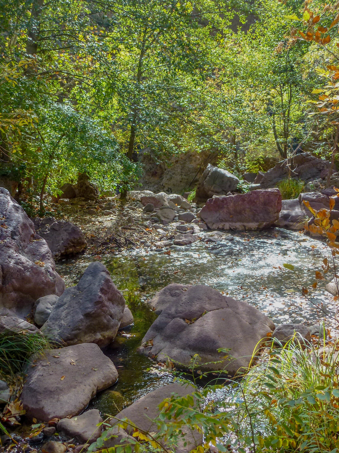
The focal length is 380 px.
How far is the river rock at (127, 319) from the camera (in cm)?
510.2
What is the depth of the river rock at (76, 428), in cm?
304.9
